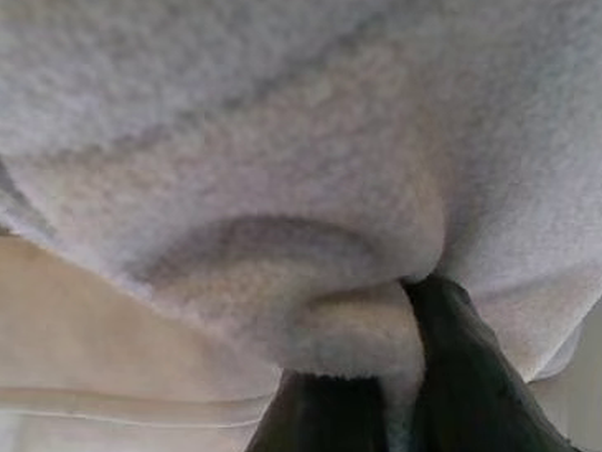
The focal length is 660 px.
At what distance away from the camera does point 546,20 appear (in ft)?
0.20

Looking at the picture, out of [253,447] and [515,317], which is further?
[515,317]

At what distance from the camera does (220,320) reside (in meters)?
0.06

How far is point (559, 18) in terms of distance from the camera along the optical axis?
62 mm

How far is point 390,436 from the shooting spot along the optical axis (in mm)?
69

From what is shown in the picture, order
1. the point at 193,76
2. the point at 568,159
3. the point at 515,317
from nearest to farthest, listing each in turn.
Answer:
the point at 193,76 < the point at 568,159 < the point at 515,317

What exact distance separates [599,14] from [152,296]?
0.168 ft

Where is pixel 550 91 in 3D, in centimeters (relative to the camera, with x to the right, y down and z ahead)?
(2.5, -1.4, 6.8)

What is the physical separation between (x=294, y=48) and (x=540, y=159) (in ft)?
0.12

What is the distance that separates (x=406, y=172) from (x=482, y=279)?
3.6 cm

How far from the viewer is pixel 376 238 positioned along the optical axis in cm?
6.4

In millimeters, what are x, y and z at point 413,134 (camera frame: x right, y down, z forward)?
(10, -8, 60)

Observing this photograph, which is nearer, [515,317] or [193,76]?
[193,76]

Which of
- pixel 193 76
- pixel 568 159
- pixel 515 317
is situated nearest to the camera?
pixel 193 76

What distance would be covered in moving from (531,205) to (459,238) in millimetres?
12

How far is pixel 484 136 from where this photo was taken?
6.7cm

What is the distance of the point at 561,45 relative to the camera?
64 millimetres

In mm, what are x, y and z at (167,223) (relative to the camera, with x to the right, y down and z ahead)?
(-12, 0, 59)

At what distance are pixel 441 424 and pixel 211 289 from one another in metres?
0.03

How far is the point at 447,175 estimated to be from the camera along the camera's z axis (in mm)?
67

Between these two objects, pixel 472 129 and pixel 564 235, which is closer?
pixel 472 129

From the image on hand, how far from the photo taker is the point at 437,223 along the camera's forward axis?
0.07 meters

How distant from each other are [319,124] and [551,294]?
0.07 m
